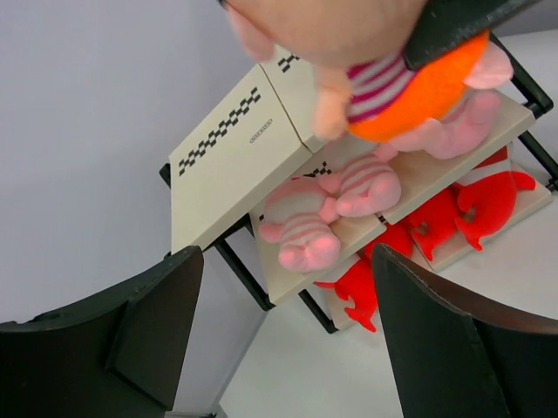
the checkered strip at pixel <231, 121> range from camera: 0.516 meters
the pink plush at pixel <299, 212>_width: 0.117 meters
